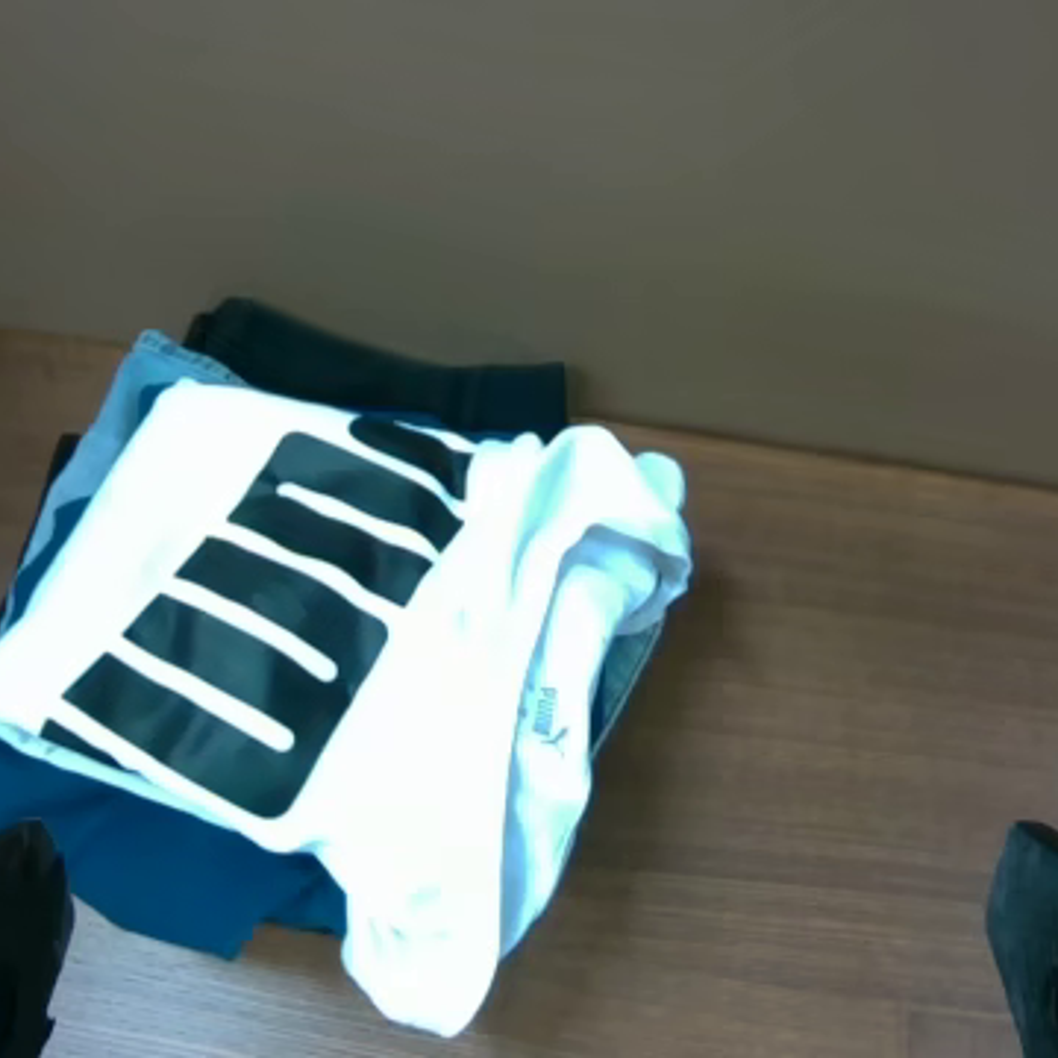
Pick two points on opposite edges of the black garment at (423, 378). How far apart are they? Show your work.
True size ≈ 21.2 cm
Endpoints: (188, 331), (566, 408)
Size in pixels = sqrt((566 - 188)^2 + (408 - 331)^2) = 386 px
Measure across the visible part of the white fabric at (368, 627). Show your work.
True size ≈ 22.0 cm
Endpoints: (122, 457), (589, 779)
Size in pixels = sqrt((589 - 122)^2 + (779 - 457)^2) = 567 px
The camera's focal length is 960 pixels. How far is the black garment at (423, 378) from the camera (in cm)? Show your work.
Distance from the camera = focal length * true size / size in pixels = 960 * 21.2 / 386 = 52.7 cm
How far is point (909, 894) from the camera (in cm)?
42.4
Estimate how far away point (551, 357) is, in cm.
51.3
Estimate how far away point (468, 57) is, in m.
0.368
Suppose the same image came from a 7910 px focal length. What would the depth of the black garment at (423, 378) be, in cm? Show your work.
Distance from the camera = focal length * true size / size in pixels = 7910 * 21.2 / 386 = 434.4 cm
